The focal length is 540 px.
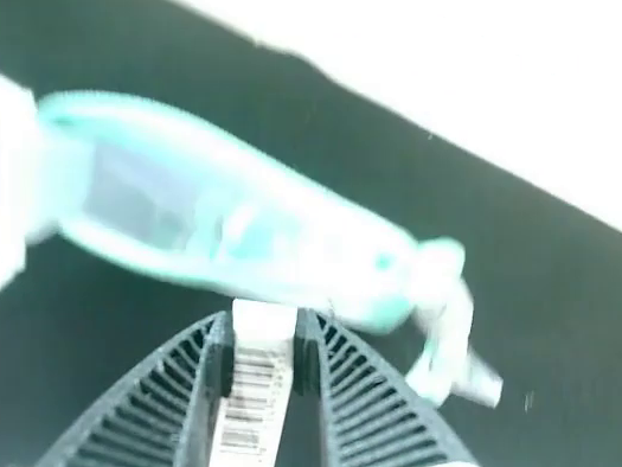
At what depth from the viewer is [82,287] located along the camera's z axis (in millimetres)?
364

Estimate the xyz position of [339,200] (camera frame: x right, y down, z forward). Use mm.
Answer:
(22, -25, 422)

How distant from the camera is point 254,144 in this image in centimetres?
44.6

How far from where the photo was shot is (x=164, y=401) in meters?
0.099

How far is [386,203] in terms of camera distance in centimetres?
42.3

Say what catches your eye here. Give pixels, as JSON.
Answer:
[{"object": "pouch", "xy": [226, 215]}, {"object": "barcode label", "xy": [250, 392]}]

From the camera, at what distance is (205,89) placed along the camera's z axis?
1.561ft

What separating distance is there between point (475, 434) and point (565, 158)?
245 mm

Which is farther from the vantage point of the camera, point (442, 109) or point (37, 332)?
point (442, 109)

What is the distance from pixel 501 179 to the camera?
44.5cm

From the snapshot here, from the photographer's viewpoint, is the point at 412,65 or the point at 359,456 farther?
the point at 412,65

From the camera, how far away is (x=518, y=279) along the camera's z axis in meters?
0.396

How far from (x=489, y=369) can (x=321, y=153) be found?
0.208m

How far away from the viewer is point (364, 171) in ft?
1.438

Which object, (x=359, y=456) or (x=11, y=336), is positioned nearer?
(x=359, y=456)

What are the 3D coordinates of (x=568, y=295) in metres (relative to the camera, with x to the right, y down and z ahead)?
(0.182, 0.044, 0.392)

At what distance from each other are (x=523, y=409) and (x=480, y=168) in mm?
194

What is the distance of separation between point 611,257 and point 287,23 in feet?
1.116
